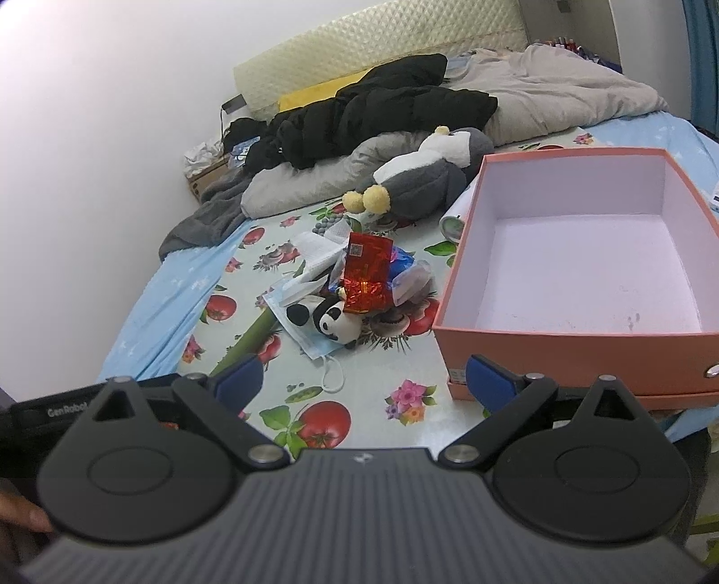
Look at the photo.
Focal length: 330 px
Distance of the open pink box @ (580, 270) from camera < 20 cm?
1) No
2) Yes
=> 1)
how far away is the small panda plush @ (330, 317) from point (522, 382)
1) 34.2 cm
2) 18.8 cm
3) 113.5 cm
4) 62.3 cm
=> 1)
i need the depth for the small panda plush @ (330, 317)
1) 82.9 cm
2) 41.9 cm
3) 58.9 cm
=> 2)
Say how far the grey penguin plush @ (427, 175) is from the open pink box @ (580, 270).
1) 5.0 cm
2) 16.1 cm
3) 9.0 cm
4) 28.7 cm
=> 4)
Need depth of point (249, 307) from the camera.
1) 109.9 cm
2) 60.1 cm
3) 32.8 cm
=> 2)
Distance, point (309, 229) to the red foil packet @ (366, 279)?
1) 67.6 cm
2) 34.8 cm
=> 2)
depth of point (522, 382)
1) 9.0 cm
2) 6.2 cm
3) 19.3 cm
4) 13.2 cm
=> 1)
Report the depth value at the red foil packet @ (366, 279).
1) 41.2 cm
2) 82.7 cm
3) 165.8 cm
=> 1)
